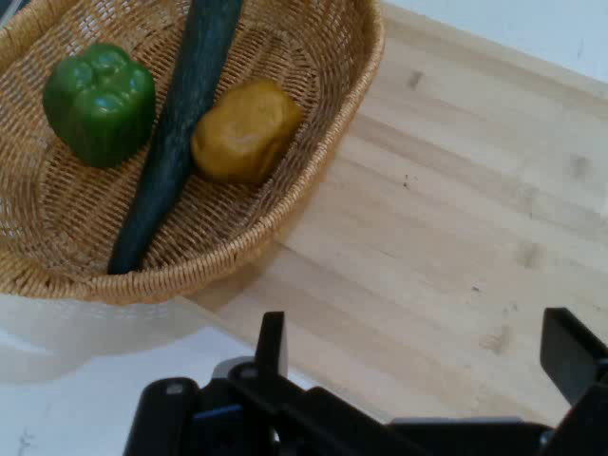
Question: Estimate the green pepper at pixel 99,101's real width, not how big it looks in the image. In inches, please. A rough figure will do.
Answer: 3 in

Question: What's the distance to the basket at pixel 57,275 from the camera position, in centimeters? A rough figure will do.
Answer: 34 cm

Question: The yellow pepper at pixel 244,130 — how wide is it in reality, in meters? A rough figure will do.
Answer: 0.09 m

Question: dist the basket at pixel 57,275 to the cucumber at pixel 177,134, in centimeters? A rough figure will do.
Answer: 14 cm

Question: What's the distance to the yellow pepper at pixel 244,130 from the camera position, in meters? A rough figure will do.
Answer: 0.41 m

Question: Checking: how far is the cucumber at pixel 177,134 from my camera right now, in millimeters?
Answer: 423 mm

